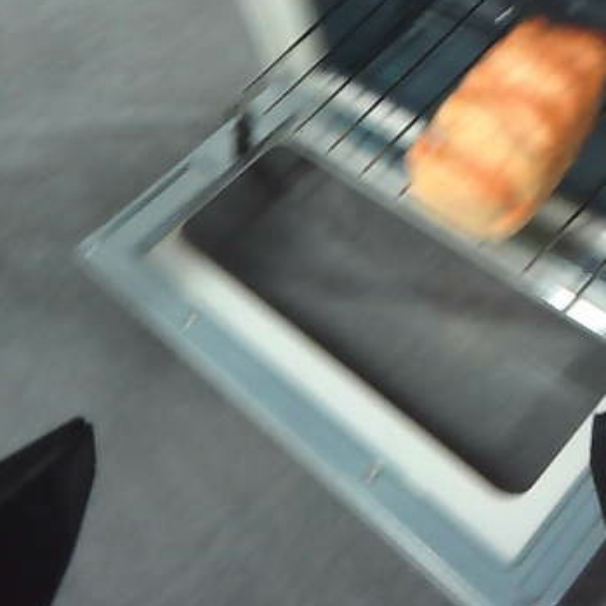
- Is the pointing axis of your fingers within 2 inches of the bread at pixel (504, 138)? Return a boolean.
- false
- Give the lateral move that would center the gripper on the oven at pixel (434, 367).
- Just about 1.8 inches to the right.
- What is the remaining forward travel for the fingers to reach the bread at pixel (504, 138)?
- Approx. 7.8 inches.
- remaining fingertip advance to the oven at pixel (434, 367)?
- Around 9.6 inches to go.
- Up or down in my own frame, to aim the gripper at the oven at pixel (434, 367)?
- Go down.
